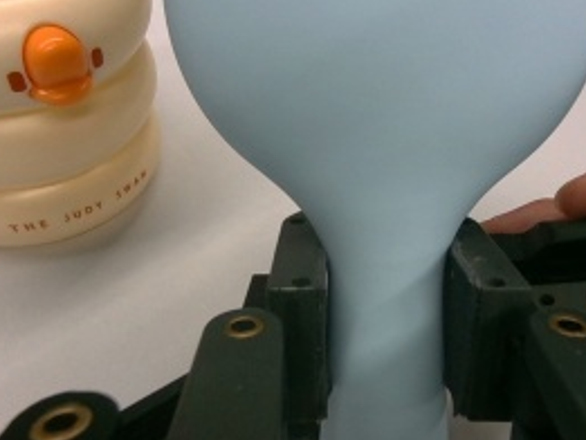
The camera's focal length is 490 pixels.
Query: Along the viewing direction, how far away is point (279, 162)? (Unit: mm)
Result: 86
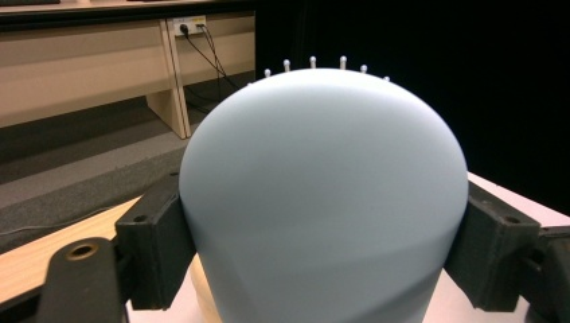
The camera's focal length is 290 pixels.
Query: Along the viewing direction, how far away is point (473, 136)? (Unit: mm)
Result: 953
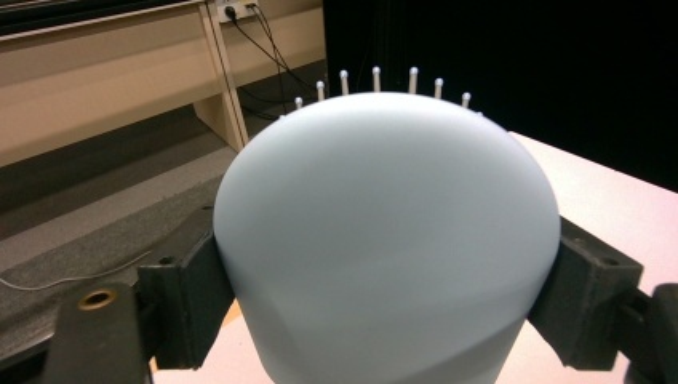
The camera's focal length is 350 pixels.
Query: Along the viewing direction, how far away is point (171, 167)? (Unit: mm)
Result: 1666
